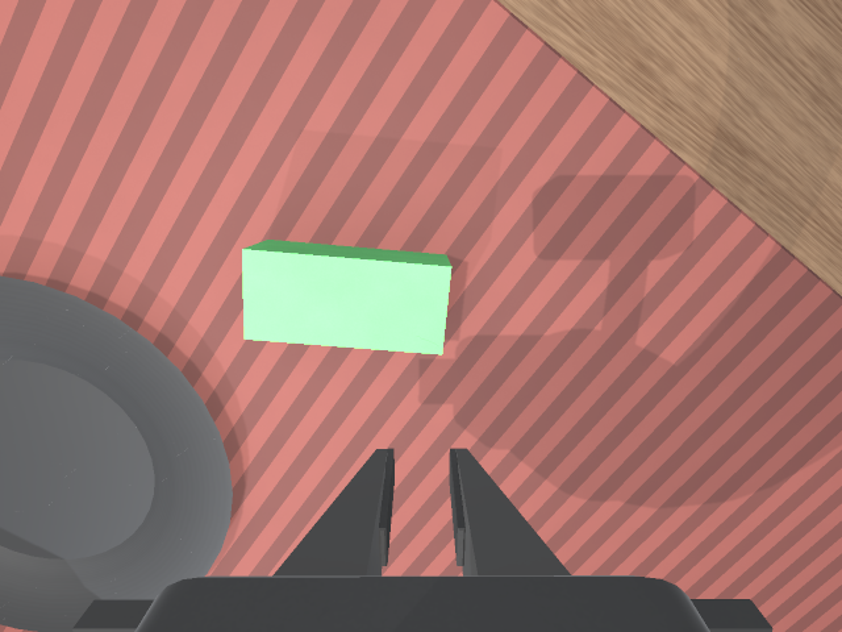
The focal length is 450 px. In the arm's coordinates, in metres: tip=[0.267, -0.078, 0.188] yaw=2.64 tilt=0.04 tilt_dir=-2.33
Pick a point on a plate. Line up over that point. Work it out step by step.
Plate: pixel (98, 462)
Going straight down, the gripper lands at: (419, 342)
Gap right in the picture ≈ -0.204 m
Gap up in the picture ≈ -0.092 m
Picture right, in the arm's axes = (cos(yaw), sin(yaw)) = (cos(2.64), sin(2.64)) = (-0.877, 0.481)
Picture up, in the arm's axes = (-sin(yaw), cos(yaw)) = (-0.481, -0.877)
Move = gap right · picture right + gap up · picture up = -0.204 · (-0.877, 0.481) + (-0.092) · (-0.481, -0.877) = (0.223, -0.017) m
Goal = tip + move = (0.267, -0.078) + (0.223, -0.017) = (0.490, -0.095) m
Length of the move = √(0.223² + (-0.017)²) = 0.224 m
Lined up to begin with (within 0.02 m)? 0.224 ≥ 0.02, so no
